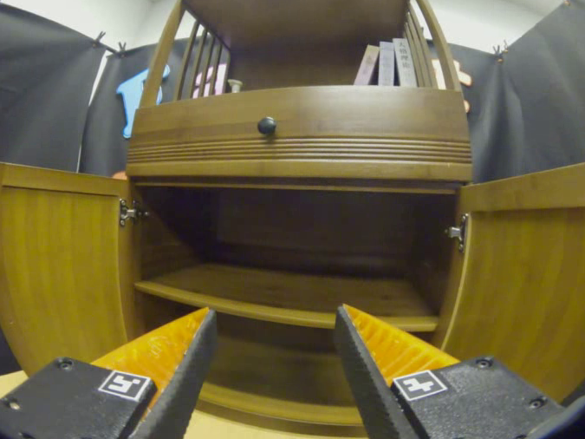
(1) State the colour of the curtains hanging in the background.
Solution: The curtains are dark grey.
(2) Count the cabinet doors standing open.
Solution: Two doors
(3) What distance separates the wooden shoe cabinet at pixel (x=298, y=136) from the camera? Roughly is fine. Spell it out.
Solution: thirty-five centimetres
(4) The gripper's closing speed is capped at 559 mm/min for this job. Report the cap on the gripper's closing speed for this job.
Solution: The gripper's closing speed is capped at 559 mm/min.
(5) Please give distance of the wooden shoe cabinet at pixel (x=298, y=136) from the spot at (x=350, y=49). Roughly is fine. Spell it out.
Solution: sixty-six centimetres
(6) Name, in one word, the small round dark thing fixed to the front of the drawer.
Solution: Knob
